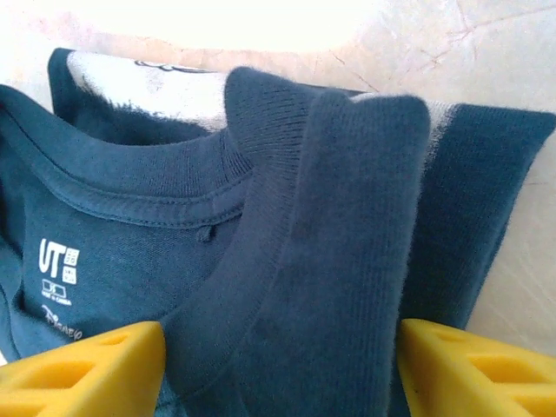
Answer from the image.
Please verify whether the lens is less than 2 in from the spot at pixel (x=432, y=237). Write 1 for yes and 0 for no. 0
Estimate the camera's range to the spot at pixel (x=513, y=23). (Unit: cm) 7.9 cm.
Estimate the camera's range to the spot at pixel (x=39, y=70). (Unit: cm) About 22.5 cm.
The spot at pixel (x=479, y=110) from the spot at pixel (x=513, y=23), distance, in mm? Best guess: 22 mm.
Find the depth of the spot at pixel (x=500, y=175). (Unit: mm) It's roughly 79 mm from the lens.
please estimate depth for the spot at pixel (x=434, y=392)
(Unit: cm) Looks like 7.2 cm.
